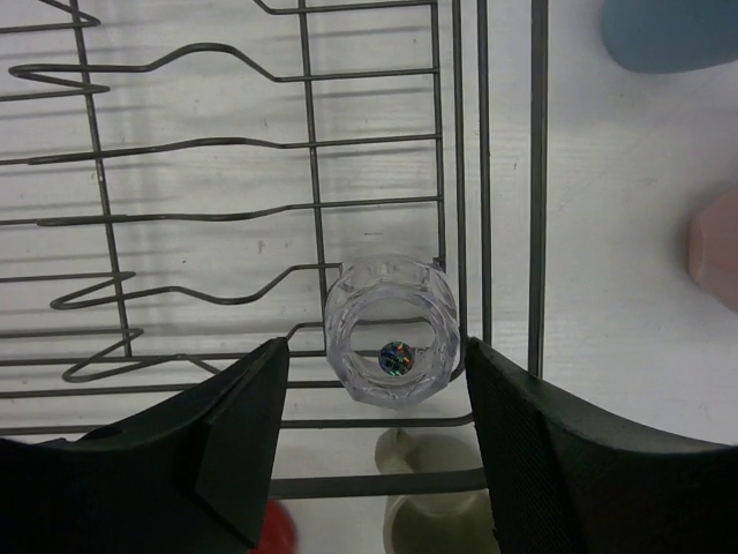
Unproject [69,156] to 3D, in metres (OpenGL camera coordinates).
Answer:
(-0.169, 0.070, -0.246)

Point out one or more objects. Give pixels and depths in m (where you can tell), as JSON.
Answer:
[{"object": "pink cup", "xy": [715, 260], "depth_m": 0.225}, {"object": "clear glass", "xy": [392, 335]}]

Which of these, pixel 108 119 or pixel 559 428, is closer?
pixel 559 428

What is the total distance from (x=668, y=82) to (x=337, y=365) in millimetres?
217

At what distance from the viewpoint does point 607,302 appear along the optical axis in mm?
249

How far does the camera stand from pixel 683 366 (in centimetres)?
25.5

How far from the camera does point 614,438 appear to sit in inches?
2.56

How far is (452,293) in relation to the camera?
250mm

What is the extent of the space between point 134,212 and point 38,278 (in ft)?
0.234

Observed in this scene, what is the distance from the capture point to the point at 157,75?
0.773ft

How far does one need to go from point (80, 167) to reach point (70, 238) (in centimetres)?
4.0

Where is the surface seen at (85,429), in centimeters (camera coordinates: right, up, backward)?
(-17.9, -8.9, -27.4)

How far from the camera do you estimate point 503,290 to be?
24.9 centimetres

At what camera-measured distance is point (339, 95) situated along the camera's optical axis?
23.3cm

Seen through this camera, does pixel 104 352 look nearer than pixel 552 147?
No

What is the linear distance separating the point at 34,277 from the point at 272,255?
0.463 ft

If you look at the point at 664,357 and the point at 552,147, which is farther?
the point at 664,357

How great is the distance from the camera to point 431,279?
16.2 centimetres
